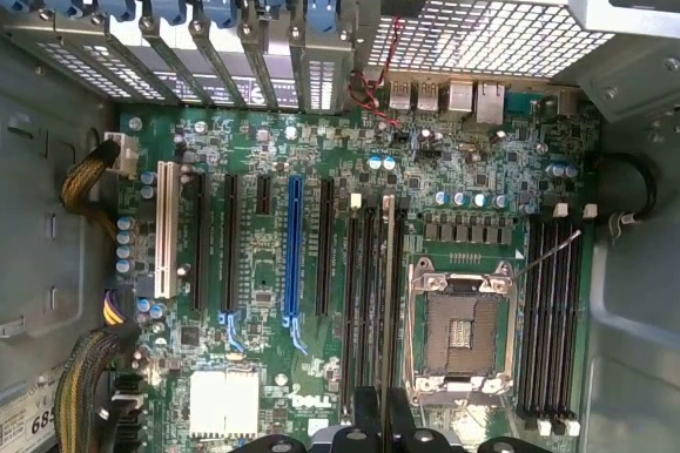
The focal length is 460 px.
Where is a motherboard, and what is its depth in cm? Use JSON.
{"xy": [307, 259], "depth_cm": 30.8}
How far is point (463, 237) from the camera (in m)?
0.30
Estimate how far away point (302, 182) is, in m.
0.30
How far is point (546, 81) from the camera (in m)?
0.28
